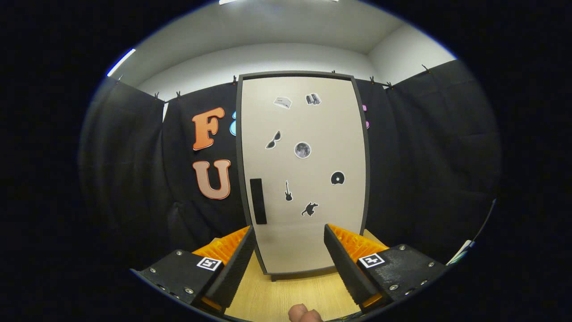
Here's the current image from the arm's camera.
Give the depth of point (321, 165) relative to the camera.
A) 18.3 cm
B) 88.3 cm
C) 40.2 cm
C
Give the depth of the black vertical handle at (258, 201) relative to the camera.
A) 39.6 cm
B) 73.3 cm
A
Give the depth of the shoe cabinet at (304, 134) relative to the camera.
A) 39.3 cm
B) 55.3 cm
A
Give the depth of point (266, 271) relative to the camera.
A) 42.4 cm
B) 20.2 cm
A
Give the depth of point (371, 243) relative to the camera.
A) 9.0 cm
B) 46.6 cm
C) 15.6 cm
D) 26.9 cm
A
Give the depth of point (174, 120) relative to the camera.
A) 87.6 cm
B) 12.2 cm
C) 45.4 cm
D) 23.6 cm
A
